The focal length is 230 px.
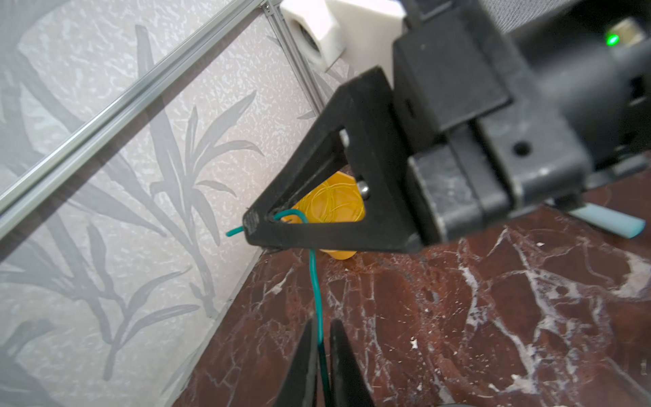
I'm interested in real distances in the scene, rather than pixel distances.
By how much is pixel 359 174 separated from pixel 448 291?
373mm

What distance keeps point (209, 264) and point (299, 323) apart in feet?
0.829

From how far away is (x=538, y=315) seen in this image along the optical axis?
31.3cm

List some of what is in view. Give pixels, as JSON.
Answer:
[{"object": "thin green cable", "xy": [314, 282]}]

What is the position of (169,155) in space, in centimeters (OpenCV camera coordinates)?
(-30.0, -8.5, 44.1)

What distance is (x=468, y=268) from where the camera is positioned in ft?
1.241

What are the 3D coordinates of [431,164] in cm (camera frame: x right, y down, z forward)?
(2.5, -0.8, 5.3)

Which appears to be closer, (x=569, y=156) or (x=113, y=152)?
(x=569, y=156)

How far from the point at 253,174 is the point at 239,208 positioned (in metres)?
0.090

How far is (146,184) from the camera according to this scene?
41.8 centimetres

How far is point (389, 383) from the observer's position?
340 mm

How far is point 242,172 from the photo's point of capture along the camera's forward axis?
1.874ft

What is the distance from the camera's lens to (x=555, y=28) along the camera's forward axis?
0.069 m

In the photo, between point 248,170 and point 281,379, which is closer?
point 281,379

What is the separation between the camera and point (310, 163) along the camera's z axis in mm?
104

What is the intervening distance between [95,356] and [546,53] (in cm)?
63.5

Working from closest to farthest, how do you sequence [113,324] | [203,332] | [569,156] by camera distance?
[569,156] → [113,324] → [203,332]

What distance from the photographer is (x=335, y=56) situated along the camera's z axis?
13.4 centimetres
